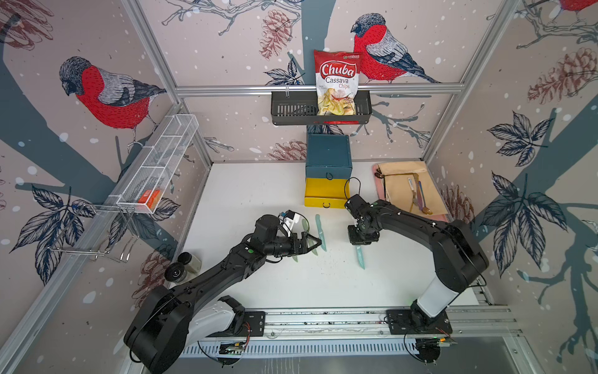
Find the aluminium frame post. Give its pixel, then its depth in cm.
(167, 74), 87.9 cm
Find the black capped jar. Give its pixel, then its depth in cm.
(186, 258), 79.1 cm
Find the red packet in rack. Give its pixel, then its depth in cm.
(149, 197), 64.9 cm
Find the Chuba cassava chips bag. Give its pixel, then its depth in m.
(337, 74), 0.834 m
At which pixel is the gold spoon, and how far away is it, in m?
(426, 210), 1.007 m
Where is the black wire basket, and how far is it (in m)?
(290, 107), 0.958 m
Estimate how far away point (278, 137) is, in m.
1.180
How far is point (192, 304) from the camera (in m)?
0.437
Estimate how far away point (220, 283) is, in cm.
50.3
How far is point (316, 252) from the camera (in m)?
0.902
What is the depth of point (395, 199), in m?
1.047
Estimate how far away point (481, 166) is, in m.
0.883
